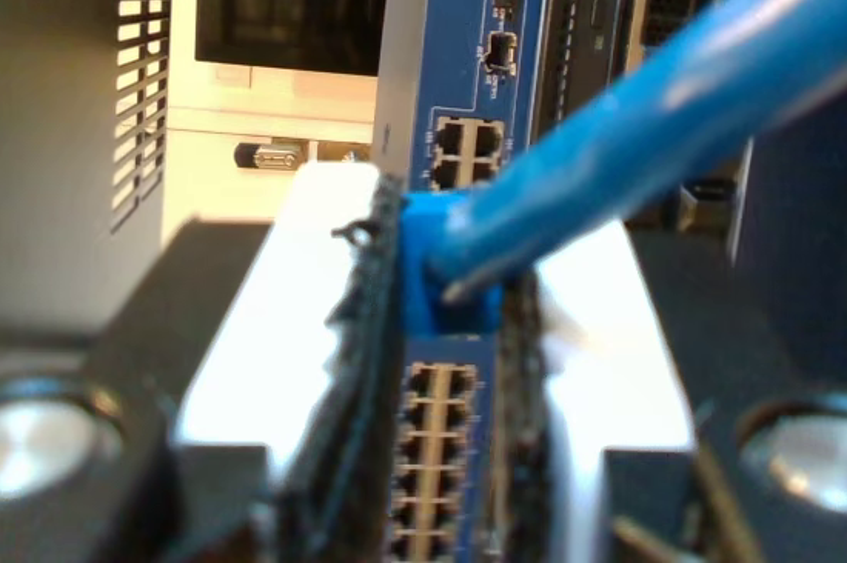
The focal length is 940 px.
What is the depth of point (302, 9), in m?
2.455
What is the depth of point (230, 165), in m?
2.548
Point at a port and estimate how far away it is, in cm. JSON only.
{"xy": [501, 48], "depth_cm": 35.0}
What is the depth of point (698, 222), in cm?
36.3
